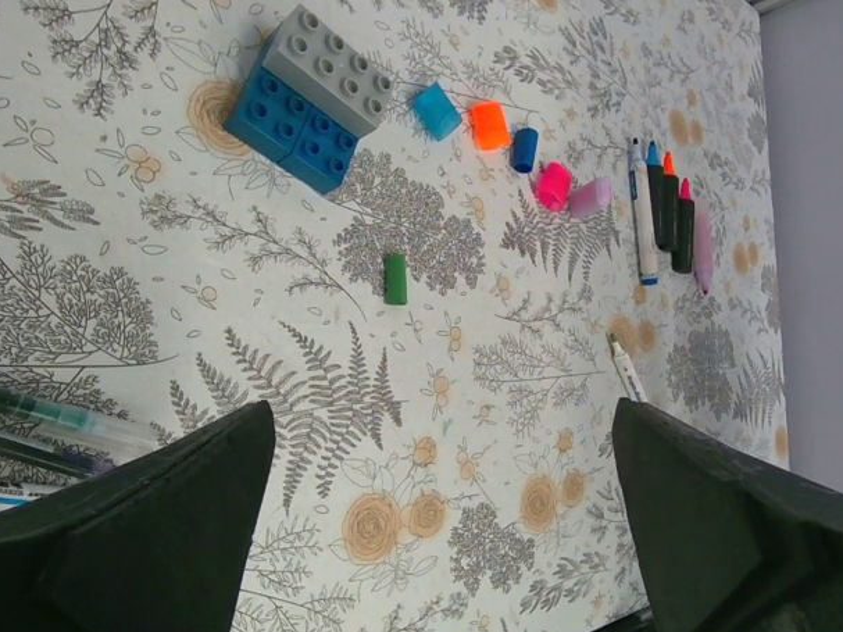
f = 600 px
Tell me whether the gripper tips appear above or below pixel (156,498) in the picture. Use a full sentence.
The gripper tips appear above pixel (156,498) in the picture.
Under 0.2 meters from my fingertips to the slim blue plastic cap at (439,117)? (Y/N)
N
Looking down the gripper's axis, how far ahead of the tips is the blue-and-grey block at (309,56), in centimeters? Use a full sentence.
Only counting the approach direction, the blue-and-grey block at (309,56) is forward of the fingertip plane by 21.9 centimeters.
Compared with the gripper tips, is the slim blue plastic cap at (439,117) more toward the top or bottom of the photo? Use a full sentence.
The slim blue plastic cap at (439,117) is nearer the top of the photo than the gripper tips.
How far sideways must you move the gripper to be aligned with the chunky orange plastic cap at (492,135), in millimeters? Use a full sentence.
The sideways correction needed to align the end effector with the chunky orange plastic cap at (492,135) is 30 millimeters to the right.
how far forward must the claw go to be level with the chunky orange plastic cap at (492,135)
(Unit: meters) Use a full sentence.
The chunky orange plastic cap at (492,135) lies ahead of the gripper tips, along the gripper axis, by 0.304 meters.
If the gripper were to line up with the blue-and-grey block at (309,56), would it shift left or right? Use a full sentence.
In the photo, the blue-and-grey block at (309,56) is found to the left of the gripper.
